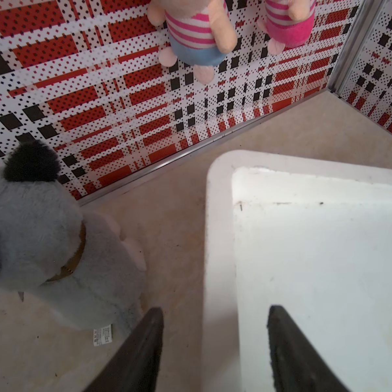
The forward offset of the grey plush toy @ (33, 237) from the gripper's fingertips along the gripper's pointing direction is 100 millimetres.
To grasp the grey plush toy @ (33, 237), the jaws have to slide left.
